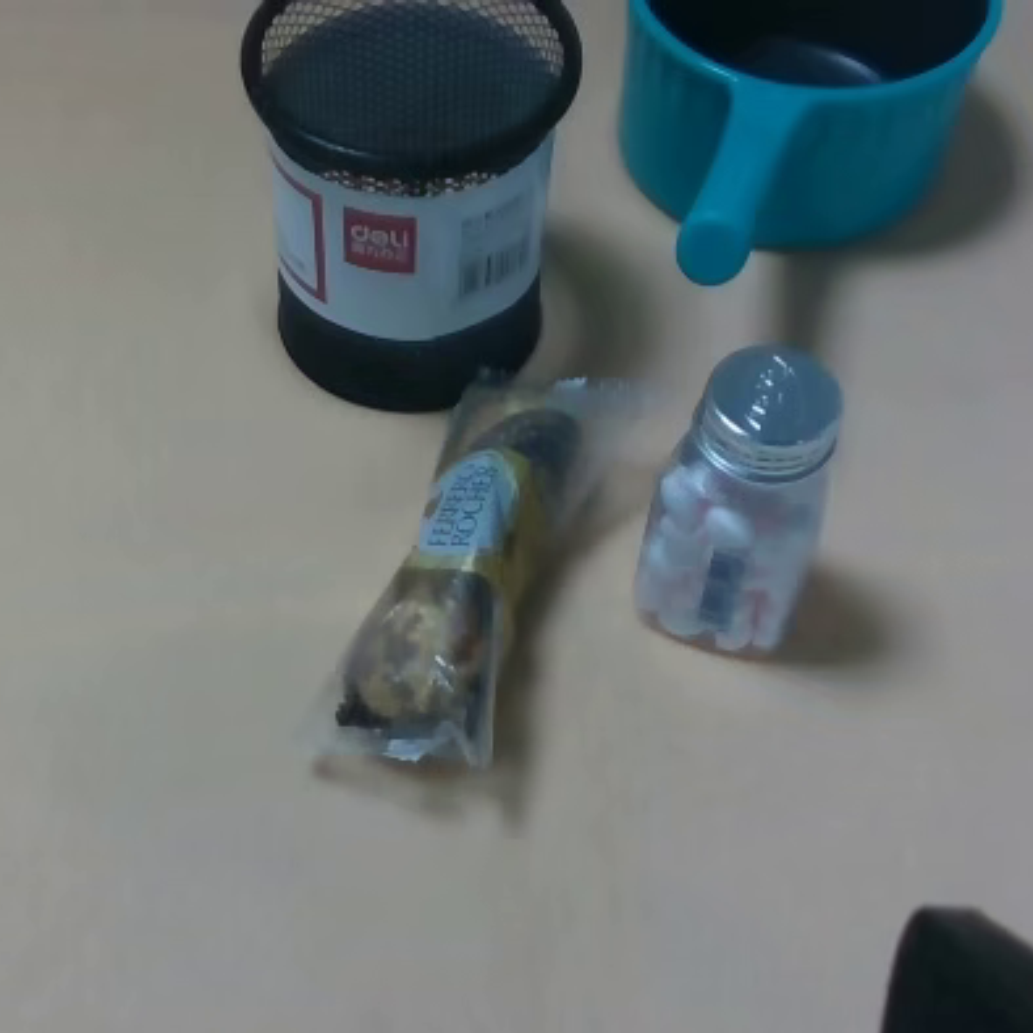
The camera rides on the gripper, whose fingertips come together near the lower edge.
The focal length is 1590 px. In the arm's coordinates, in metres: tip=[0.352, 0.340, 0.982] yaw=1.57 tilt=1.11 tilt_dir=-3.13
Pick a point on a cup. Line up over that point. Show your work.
Cup: pixel (787, 124)
Where the gripper would land: below the image
Offset right in the image ≈ 0.115 m
Offset up in the image ≈ 0.328 m
Image right, in the arm's axes = (cos(yaw), sin(yaw)) = (cos(1.57), sin(1.57)) = (0.001, 1.000)
Image up, in the arm's axes = (-sin(yaw), cos(yaw)) = (-1.000, 0.001)
Move = offset right * image right + offset up * image up = 0.115 * (0.001, 1.000) + 0.328 * (-1.000, 0.001) = (-0.328, 0.115) m
Target = tip + move = (0.352, 0.340) + (-0.328, 0.115) = (0.024, 0.455) m
Distance to move = sqrt((-0.328)^2 + 0.115^2) = 0.348 m
Lined up to begin with (within 0.02 m)? 0.348 >= 0.02, so no
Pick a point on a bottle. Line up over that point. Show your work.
Bottle: pixel (740, 491)
Where the gripper would land: below the image
Offset right in the image ≈ 0.087 m
Offset up in the image ≈ 0.211 m
Image right, in the arm's axes = (cos(yaw), sin(yaw)) = (cos(1.57), sin(1.57)) = (0.001, 1.000)
Image up, in the arm's axes = (-sin(yaw), cos(yaw)) = (-1.000, 0.001)
Move = offset right * image right + offset up * image up = 0.087 * (0.001, 1.000) + 0.211 * (-1.000, 0.001) = (-0.211, 0.087) m
Target = tip + move = (0.352, 0.340) + (-0.211, 0.087) = (0.141, 0.427) m
Distance to move = sqrt((-0.211)^2 + 0.087^2) = 0.228 m
Lined up to begin with (within 0.02 m)? 0.228 >= 0.02, so no
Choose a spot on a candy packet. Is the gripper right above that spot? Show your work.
Candy packet: pixel (525, 457)
Where the gripper would land: below the image
Offset right in the image ≈ 0.041 m
Offset up in the image ≈ 0.251 m
Image right, in the arm's axes = (cos(yaw), sin(yaw)) = (cos(1.57), sin(1.57)) = (0.001, 1.000)
Image up, in the arm's axes = (-sin(yaw), cos(yaw)) = (-1.000, 0.001)
Move = offset right * image right + offset up * image up = 0.041 * (0.001, 1.000) + 0.251 * (-1.000, 0.001) = (-0.251, 0.041) m
Target = tip + move = (0.352, 0.340) + (-0.251, 0.041) = (0.101, 0.381) m
Distance to move = sqrt((-0.251)^2 + 0.041^2) = 0.254 m
Lined up (within 0.02 m)? 0.254 >= 0.02, so no
